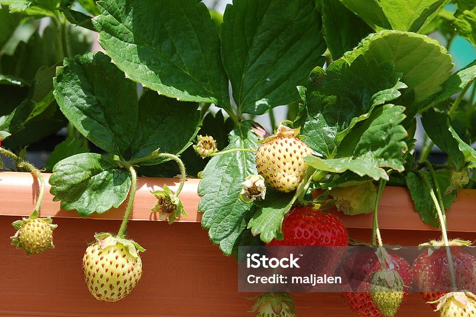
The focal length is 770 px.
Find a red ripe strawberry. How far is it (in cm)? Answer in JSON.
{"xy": [313, 236], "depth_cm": 31.3}
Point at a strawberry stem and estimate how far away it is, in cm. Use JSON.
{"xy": [441, 221], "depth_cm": 32.5}
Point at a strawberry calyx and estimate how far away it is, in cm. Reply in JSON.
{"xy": [119, 241], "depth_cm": 31.6}
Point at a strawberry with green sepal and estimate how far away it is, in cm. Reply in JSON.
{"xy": [114, 258], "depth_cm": 31.1}
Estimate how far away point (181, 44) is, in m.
0.361
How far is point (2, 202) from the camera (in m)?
0.331
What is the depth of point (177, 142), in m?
0.360
